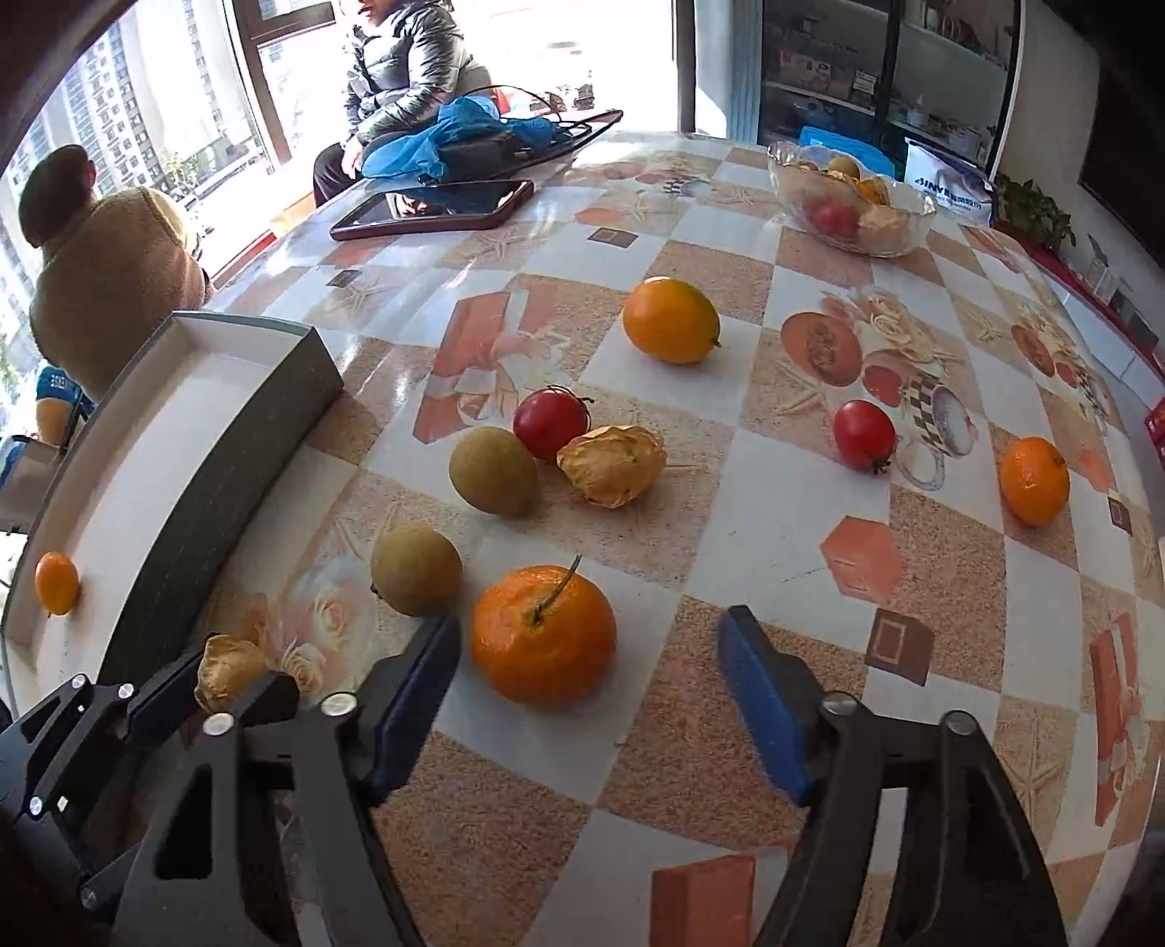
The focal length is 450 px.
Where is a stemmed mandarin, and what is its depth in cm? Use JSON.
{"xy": [543, 634], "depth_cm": 9.3}
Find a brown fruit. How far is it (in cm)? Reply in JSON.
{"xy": [417, 569], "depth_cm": 11.3}
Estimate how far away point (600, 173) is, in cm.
29.3
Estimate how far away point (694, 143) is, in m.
0.343
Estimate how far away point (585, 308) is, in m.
0.194
